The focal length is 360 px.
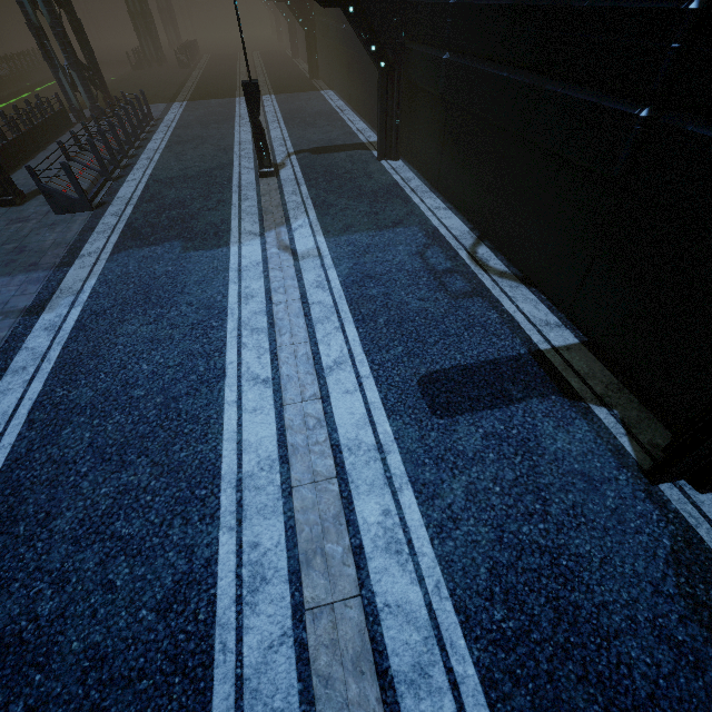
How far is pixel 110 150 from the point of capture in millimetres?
12164

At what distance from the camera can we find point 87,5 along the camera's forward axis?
52.7 meters

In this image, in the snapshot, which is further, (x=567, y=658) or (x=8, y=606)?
(x=8, y=606)

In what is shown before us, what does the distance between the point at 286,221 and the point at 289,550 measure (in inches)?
314

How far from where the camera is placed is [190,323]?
21.4 ft

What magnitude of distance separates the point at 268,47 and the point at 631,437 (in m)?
54.1

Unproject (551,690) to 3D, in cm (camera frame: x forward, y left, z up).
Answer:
(300, -164, -281)

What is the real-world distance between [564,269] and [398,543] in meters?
5.25

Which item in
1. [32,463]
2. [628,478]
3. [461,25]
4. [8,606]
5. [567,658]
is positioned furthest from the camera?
[461,25]

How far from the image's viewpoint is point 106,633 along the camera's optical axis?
11.0 ft

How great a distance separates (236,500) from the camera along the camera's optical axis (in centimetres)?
421

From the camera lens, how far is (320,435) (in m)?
4.77

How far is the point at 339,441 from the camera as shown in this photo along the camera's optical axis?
476cm

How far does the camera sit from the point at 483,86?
709 centimetres

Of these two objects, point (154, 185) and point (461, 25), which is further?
point (154, 185)

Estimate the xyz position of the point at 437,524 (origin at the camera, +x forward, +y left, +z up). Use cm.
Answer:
(395, -91, -187)

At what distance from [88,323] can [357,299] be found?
5.04m

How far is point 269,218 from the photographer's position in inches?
372

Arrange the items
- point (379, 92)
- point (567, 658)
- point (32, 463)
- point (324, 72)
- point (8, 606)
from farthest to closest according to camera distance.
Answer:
1. point (324, 72)
2. point (379, 92)
3. point (32, 463)
4. point (8, 606)
5. point (567, 658)

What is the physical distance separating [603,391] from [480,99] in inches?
245

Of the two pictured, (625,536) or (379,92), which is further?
(379,92)

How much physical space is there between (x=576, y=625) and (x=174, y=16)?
6162 cm

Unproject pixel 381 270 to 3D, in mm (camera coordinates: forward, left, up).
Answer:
(7570, -532, 1810)
